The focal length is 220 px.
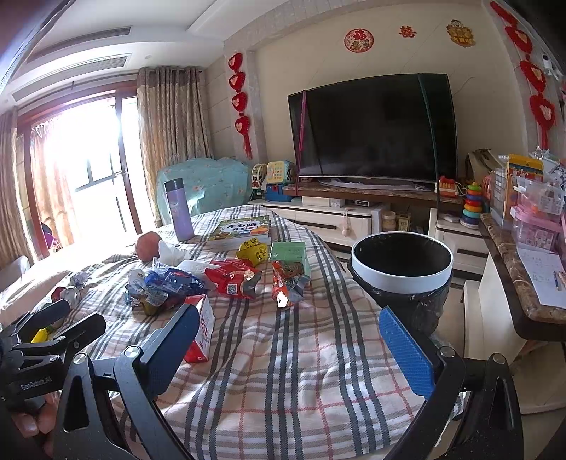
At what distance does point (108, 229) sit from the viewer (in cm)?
269.6

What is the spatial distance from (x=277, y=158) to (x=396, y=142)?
120.9 cm

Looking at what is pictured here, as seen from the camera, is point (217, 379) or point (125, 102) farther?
point (125, 102)

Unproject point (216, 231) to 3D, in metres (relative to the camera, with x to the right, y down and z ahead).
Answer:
(-0.199, -0.031, 0.594)

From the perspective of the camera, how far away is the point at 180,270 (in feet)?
1.045

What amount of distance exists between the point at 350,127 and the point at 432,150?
0.573 meters

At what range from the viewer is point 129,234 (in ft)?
9.578

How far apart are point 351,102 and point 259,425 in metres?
1.589

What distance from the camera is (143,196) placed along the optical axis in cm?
208.8

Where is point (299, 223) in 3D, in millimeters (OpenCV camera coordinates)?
(95, -142, 1620)

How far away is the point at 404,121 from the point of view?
40.41 inches

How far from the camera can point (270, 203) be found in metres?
1.774

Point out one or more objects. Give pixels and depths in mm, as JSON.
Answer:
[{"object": "bin", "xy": [402, 265], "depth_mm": 452}]

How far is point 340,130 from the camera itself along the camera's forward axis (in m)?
1.352

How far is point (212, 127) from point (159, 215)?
1345 mm

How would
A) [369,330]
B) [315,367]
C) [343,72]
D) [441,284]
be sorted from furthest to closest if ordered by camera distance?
[343,72] > [441,284] > [369,330] > [315,367]

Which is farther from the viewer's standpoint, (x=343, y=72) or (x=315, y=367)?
(x=343, y=72)

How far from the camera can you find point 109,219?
269.5 centimetres
